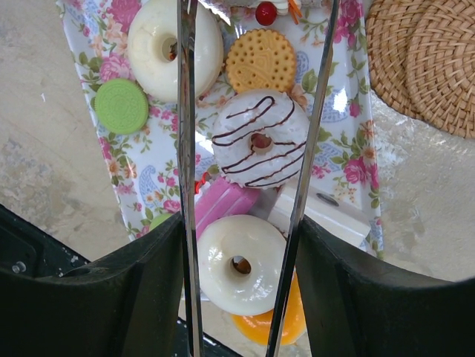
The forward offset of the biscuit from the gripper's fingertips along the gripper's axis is 10.6 centimeters.
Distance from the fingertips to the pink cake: 6.6 centimeters.
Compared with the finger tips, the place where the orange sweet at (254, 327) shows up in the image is lower.
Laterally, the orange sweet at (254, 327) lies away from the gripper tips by 1.0 centimeters right.
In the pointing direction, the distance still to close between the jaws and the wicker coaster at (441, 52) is 8.8 centimeters.
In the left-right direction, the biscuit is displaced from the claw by 1.4 centimeters right.
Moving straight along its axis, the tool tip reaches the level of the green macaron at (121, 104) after 11.5 centimeters.
